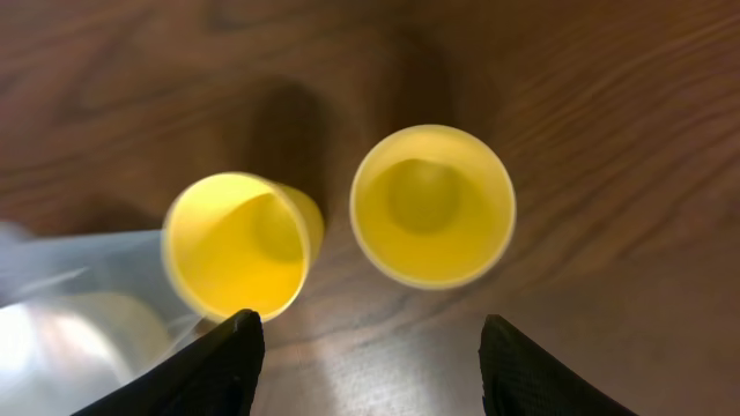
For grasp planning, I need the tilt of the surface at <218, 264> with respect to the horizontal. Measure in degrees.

84

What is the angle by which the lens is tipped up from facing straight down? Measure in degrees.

7

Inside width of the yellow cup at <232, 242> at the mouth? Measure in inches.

2.7

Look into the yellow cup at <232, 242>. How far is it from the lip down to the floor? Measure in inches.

3.3

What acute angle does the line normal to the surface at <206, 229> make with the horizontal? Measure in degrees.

3

